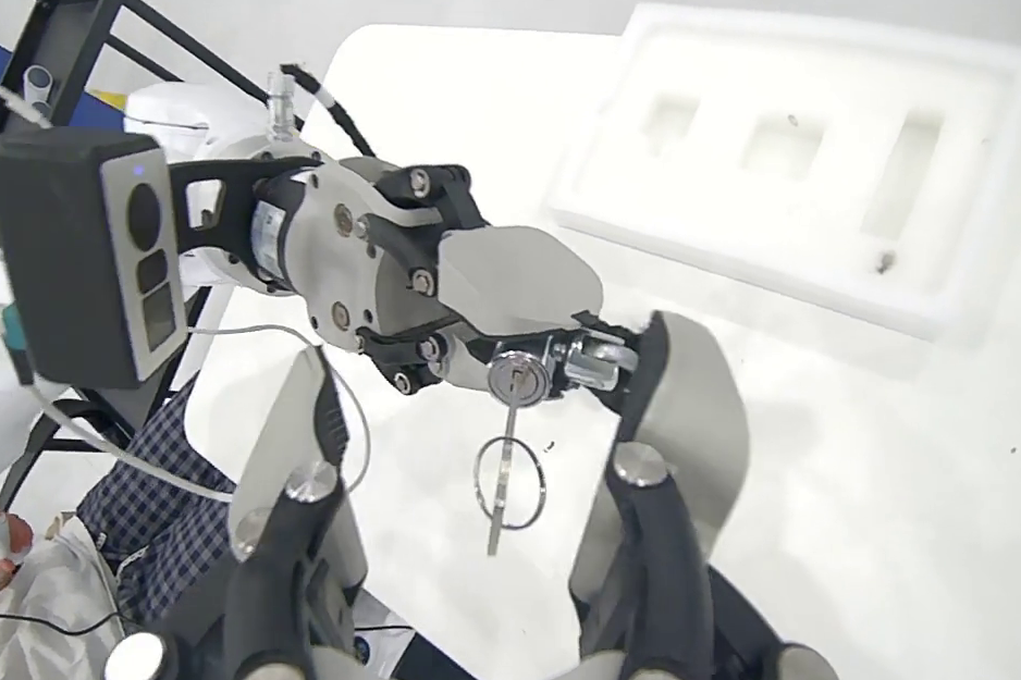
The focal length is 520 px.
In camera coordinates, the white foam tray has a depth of 36.8 centimetres.
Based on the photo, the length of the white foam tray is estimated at 30.2 centimetres.
